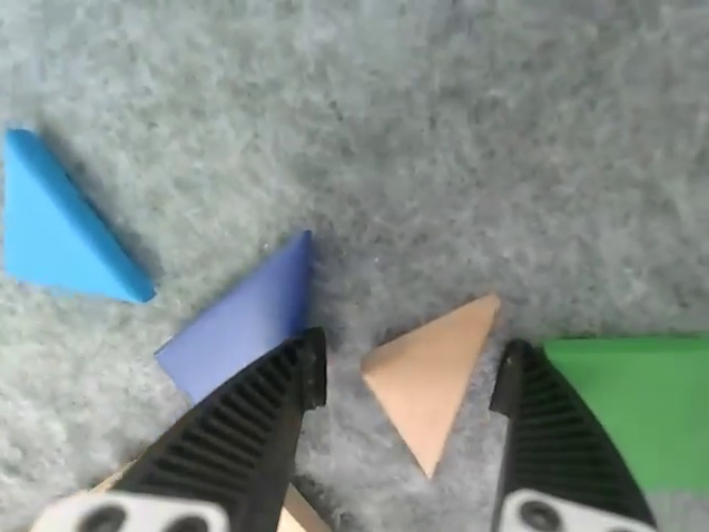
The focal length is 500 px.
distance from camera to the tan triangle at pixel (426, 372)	116 mm.
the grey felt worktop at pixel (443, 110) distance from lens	106 mm.
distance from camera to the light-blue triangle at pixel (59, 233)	114 mm.
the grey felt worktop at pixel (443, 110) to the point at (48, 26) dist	90 mm.
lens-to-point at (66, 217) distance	113 mm.
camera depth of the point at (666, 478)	116 mm.
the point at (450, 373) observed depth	116 mm.
